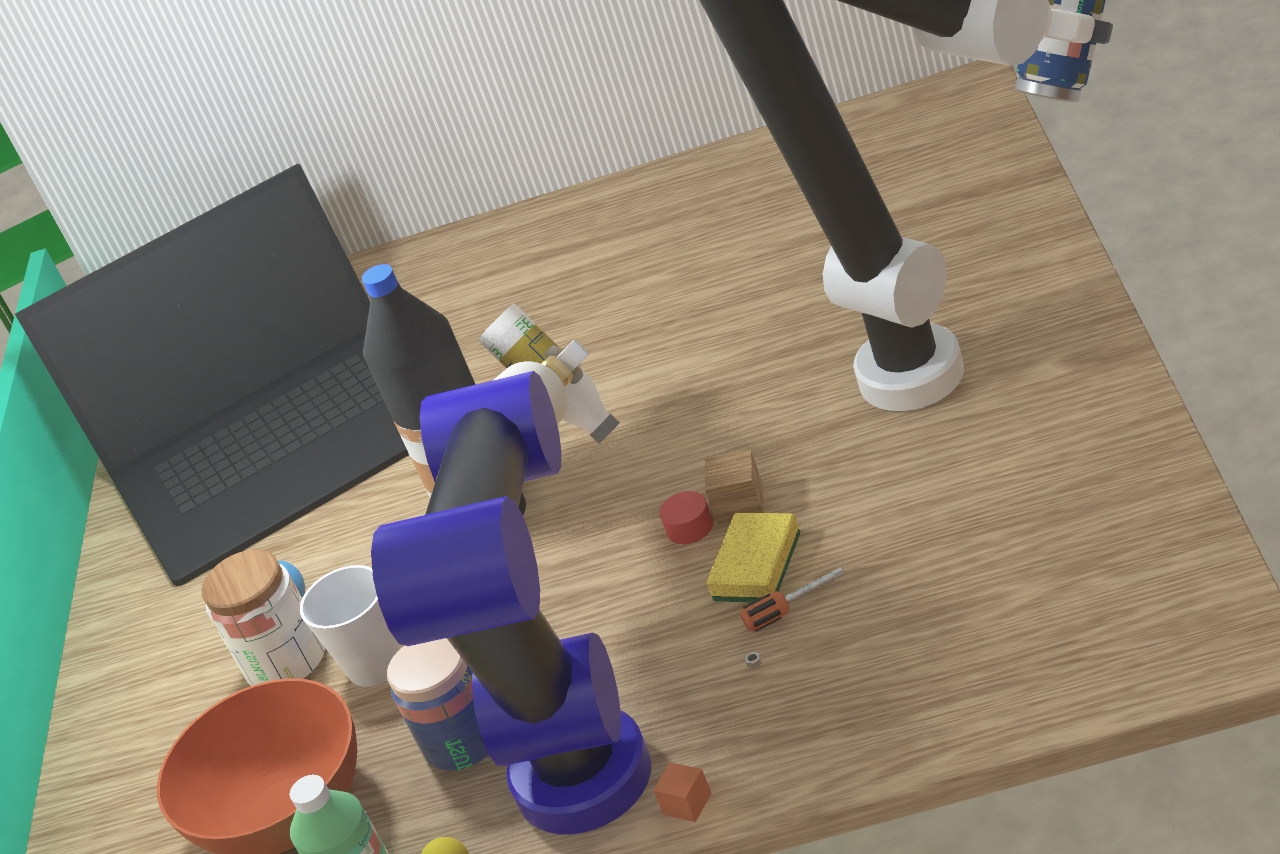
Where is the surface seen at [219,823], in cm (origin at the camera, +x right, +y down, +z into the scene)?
(-38.0, 35.8, 188.8)

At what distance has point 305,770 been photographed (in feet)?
6.31

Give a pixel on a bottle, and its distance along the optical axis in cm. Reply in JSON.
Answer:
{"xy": [330, 821], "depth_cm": 171.2}

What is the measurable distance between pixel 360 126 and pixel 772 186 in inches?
19.82

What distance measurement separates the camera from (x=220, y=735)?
6.318 feet

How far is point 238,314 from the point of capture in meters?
2.38

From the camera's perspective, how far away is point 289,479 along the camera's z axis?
2.27 m

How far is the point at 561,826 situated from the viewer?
176.7 centimetres

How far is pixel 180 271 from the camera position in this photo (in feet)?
7.70

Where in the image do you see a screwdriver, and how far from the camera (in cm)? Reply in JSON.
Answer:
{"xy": [779, 603], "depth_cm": 189.0}

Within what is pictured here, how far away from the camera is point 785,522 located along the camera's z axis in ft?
6.44

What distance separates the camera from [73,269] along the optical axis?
4475 mm

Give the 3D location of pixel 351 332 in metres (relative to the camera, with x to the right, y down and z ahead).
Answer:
(-0.336, -0.110, 2.438)

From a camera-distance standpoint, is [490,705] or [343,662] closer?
[490,705]

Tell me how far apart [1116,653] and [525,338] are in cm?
65.1

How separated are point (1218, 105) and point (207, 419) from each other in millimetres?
2085

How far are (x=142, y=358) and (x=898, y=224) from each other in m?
0.86

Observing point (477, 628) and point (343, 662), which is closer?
point (477, 628)

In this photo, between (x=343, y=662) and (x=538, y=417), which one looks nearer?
(x=538, y=417)
